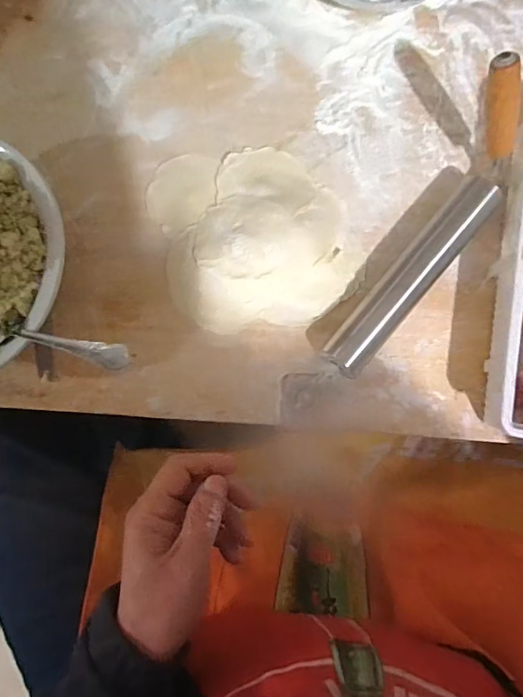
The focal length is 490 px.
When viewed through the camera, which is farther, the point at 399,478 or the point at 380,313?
the point at 399,478

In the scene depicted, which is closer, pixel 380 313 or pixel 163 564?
pixel 163 564

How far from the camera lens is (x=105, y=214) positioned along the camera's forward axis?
1.440 ft

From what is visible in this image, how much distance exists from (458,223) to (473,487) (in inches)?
9.52

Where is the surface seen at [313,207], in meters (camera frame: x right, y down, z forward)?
(0.044, -0.126, 0.446)

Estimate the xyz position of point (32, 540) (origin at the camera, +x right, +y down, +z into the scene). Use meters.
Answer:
(-0.228, 0.190, 0.456)

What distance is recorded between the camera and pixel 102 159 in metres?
0.453

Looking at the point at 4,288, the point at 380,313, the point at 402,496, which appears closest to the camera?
the point at 4,288

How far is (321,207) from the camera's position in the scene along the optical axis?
1.479 ft

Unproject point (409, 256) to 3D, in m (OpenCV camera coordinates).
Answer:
(0.125, -0.079, 0.436)

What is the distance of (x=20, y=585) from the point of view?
45.0 cm

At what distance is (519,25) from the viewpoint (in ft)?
1.662

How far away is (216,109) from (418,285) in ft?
0.832

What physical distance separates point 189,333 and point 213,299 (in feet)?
0.123

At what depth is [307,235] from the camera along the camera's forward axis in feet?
1.420

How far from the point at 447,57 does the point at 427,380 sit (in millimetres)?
313

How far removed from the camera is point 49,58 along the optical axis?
0.471 metres

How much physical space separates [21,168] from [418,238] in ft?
1.113

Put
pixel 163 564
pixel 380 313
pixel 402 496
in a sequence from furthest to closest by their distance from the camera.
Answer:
pixel 402 496 > pixel 380 313 > pixel 163 564

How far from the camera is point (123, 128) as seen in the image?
461 mm

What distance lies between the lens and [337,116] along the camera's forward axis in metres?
0.474

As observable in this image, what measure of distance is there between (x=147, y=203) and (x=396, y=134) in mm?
242
